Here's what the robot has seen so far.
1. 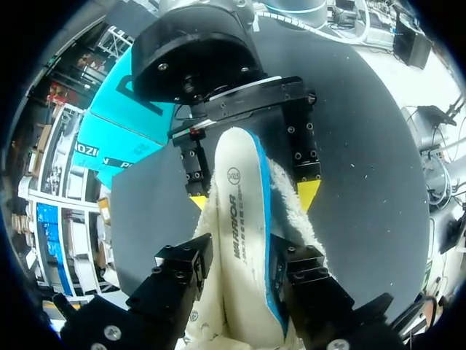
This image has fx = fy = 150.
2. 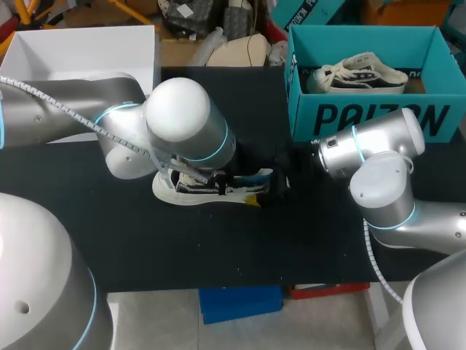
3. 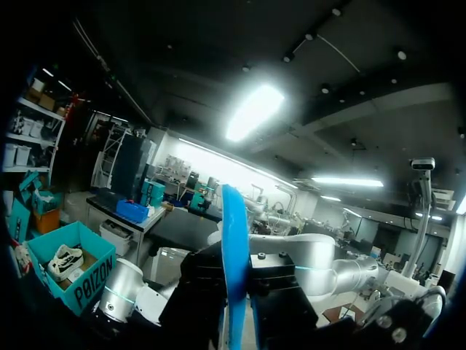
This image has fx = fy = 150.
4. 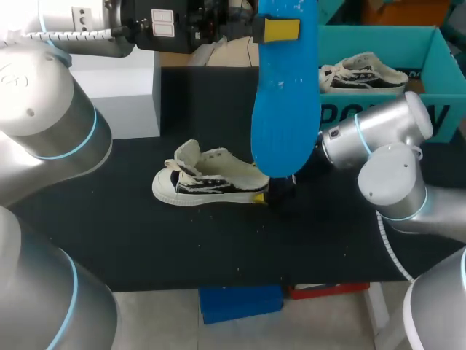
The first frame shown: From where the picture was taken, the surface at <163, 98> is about 7.2 centimetres away.
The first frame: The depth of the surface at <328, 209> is 13.0 centimetres.
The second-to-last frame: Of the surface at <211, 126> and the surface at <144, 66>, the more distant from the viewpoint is the surface at <211, 126>.
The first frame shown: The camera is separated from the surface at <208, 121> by 12.4 centimetres.
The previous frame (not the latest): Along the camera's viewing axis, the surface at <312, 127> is 223.3 centimetres out.
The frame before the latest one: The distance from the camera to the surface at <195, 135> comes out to 483.6 centimetres.
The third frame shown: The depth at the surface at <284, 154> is 451.9 centimetres.
